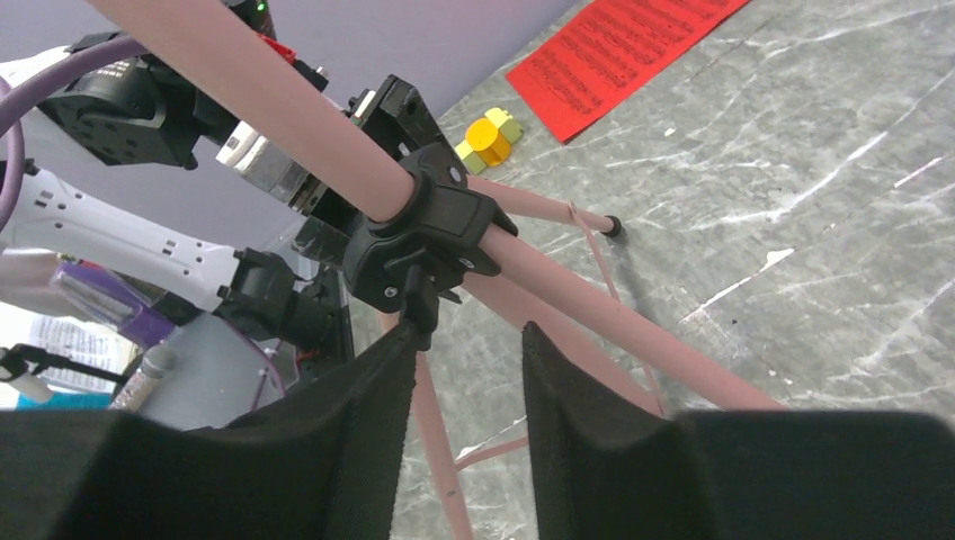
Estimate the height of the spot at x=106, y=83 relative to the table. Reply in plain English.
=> Measured up from the table, the spot at x=106, y=83 is at 34.7cm.
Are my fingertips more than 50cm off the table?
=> No
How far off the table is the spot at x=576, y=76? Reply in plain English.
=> Measured up from the table, the spot at x=576, y=76 is at 0.0cm.
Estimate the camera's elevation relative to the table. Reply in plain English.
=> The camera is 36.8cm above the table.
